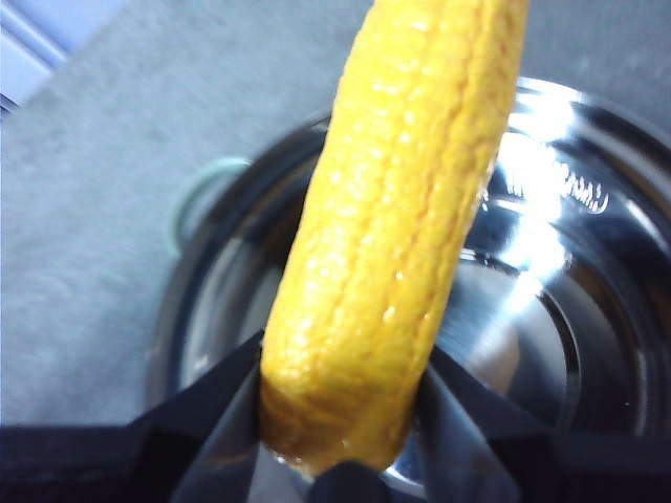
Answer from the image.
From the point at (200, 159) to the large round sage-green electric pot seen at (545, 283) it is 31.5 centimeters.
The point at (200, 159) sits 43.3 centimeters from the camera.
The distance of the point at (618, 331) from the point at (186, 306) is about 20.4 centimeters.
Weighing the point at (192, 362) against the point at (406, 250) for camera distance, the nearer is the point at (406, 250).
